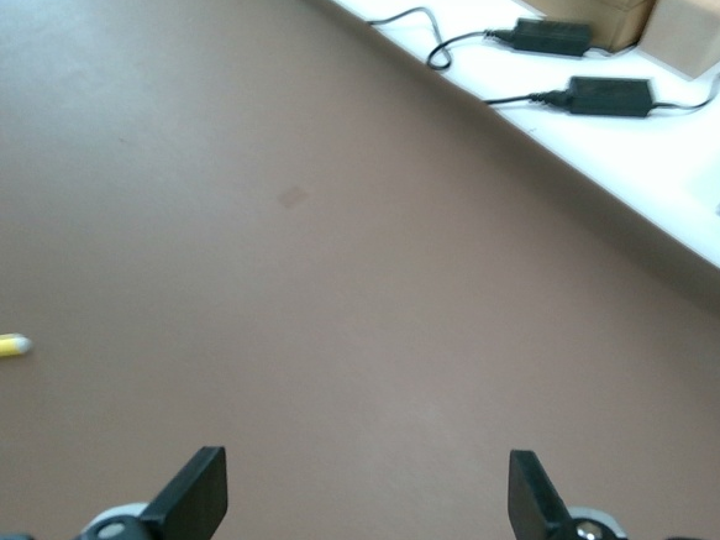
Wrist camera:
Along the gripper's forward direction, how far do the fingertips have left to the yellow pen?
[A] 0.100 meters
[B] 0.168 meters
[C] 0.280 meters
C
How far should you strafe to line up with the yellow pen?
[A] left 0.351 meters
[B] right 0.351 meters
A
